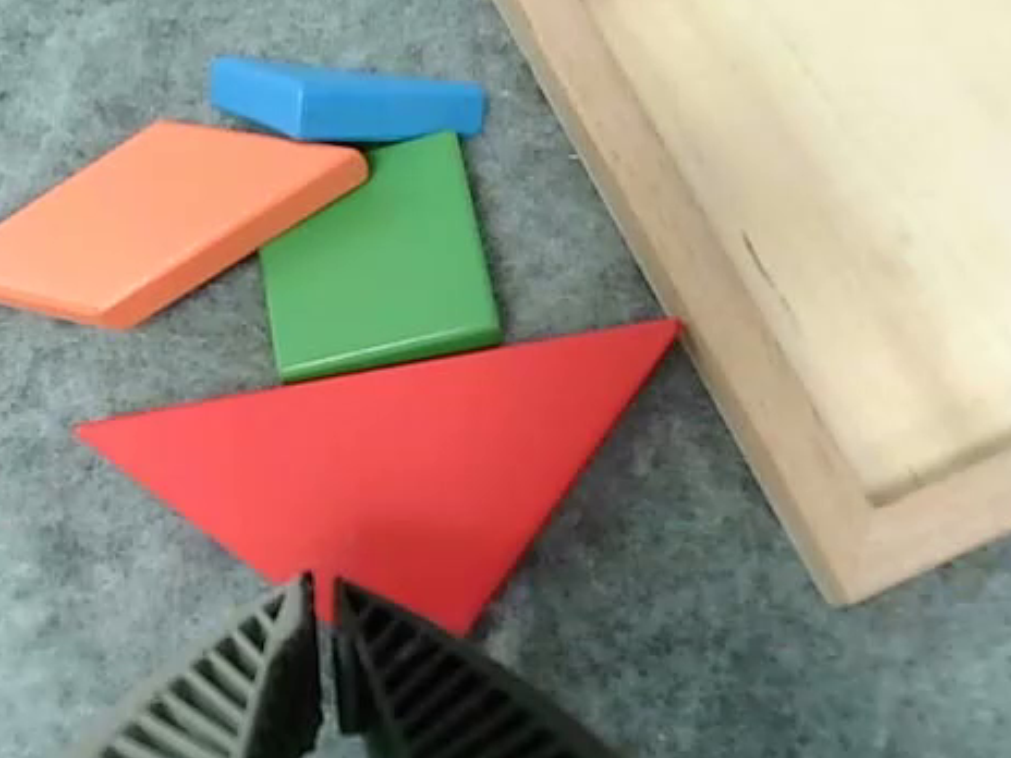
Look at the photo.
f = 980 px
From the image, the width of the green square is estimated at 3.6 centimetres.
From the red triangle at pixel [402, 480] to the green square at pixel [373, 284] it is 3.4 centimetres.
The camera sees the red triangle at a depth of 15.0 centimetres.
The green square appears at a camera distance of 16.0 centimetres.
